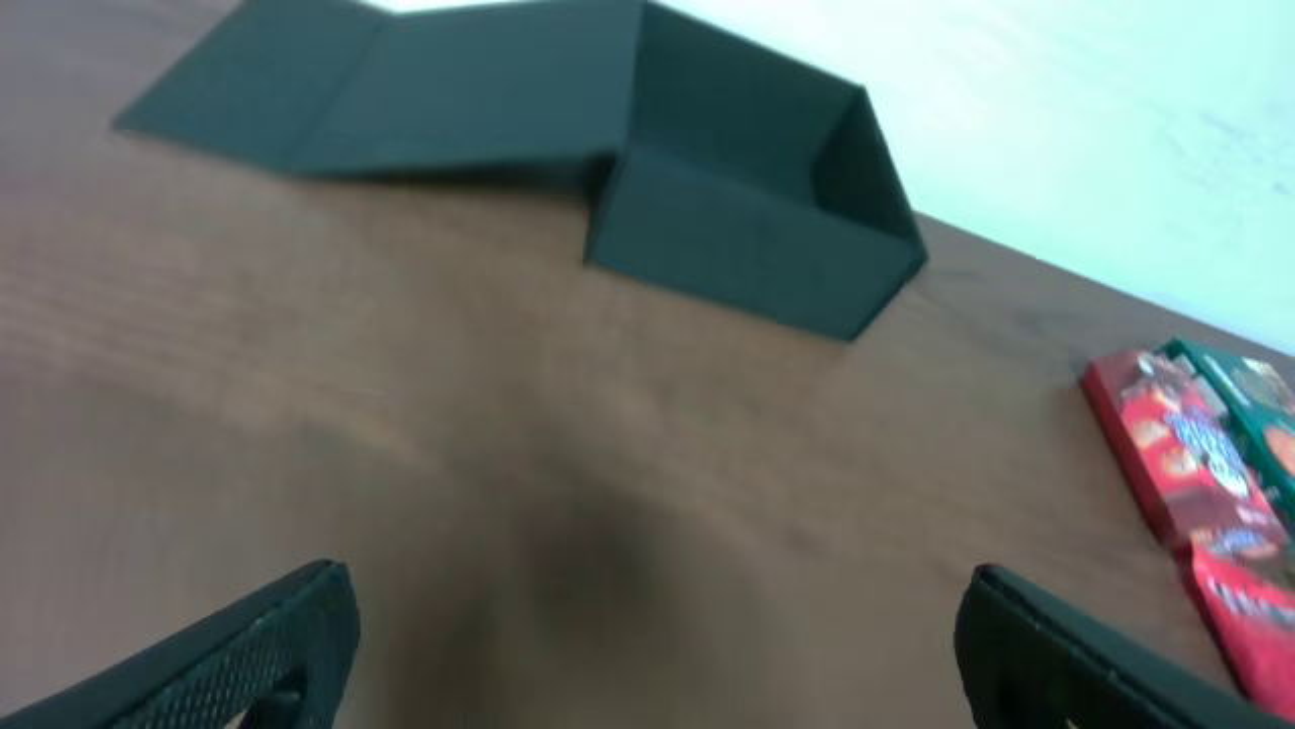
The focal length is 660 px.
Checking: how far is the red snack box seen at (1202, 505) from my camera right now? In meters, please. 0.396 m
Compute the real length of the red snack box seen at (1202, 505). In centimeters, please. 14.4 cm
